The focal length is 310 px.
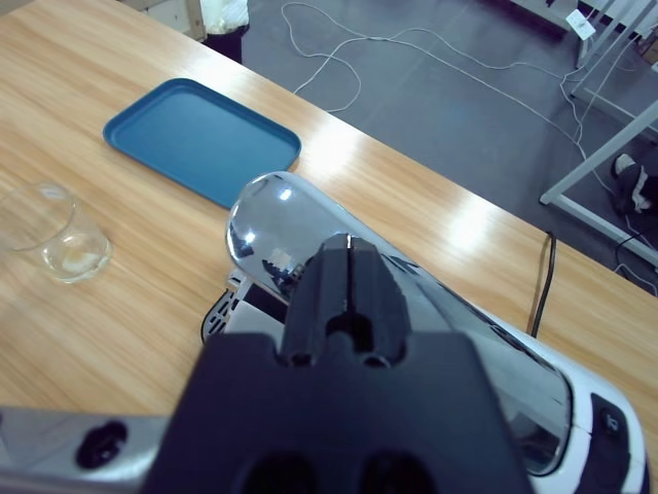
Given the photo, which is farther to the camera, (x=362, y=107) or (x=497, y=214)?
(x=362, y=107)

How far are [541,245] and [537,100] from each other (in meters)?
2.227

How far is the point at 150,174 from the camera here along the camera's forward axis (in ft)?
1.302

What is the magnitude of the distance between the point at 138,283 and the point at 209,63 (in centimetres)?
39.8

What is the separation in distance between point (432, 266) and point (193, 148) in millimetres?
368

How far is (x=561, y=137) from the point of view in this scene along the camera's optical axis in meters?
1.942

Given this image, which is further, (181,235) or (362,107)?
(362,107)

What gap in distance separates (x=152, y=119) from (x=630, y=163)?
223.3 centimetres

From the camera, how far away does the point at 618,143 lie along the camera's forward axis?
124.1cm

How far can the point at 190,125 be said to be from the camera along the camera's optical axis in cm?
44.3

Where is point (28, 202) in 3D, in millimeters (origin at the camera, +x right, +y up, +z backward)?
(-344, 66, -330)

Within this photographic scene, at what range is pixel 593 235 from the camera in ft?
5.207

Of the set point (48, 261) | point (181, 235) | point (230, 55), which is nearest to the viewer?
point (48, 261)

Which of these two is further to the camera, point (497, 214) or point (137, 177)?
point (497, 214)

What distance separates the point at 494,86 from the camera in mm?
2059

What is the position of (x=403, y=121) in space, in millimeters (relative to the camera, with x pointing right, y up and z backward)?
(371, 788, -1718)

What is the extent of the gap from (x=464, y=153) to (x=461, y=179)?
0.204 metres

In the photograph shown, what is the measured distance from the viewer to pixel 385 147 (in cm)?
50.1

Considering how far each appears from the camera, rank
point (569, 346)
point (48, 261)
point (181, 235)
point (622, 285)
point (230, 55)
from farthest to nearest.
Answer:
1. point (230, 55)
2. point (622, 285)
3. point (569, 346)
4. point (181, 235)
5. point (48, 261)

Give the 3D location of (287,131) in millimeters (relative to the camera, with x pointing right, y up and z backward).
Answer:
(-76, 198, -463)

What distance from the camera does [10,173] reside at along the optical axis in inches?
14.13

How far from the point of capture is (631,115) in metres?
2.176

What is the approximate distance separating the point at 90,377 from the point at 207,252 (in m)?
0.164
